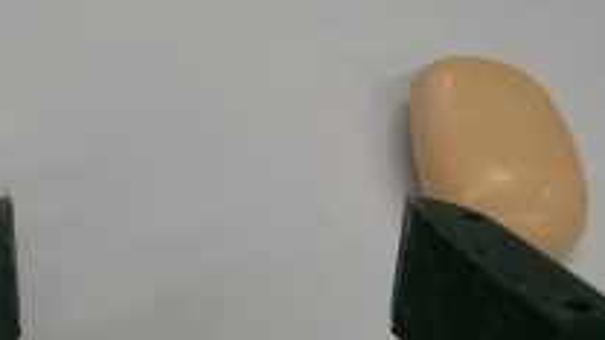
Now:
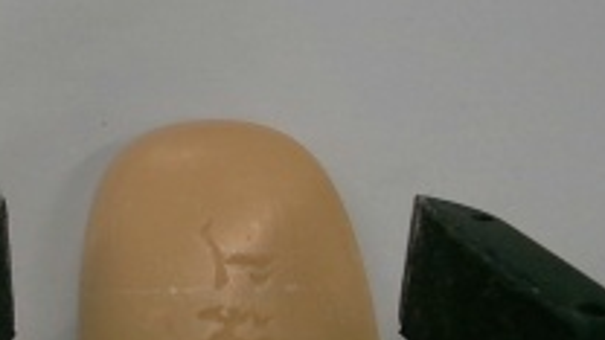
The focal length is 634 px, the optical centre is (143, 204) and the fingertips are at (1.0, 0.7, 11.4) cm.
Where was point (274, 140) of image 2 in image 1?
[506, 75]
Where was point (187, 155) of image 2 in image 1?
[449, 78]
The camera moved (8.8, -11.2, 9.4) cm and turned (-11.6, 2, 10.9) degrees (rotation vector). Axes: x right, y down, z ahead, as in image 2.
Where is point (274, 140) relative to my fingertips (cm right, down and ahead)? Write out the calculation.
In image 1: (506, 75)
Lens distortion: small
Corrected for the turn = (506, 75) rotated by (11.6, -2, -10.9) degrees = (458, -132)
Disparity in y = -132 − 140 = -272 px
Pixels from centre = -132 − 204 = -336 px
Depth = (focal length × move down − pixels from centre × move ahead) ÷ disparity = (634 × (-11.2) − (-336) × 9.4) ÷ (-272) = (-7100.8 − (-3158.4)) ÷ (-272) = -3942.4 ÷ (-272) = 14.5 cm
Right of the camera = (x − centre x) × depth ÷ focal length = (274 − 143) × 14.5 ÷ 634 = 3.0 cm
Down from the camera = (y − centre y) × depth ÷ focal length = (140 − 204) × 14.5 ÷ 634 = -1.5 cm
From the fingertips = (right, down, depth) − fingertips = (3.0, -1.5, 14.5) − (1.0, 0.7, 11.4) = (2.0, -2.2, 3.1) cm
Between the fingers? no
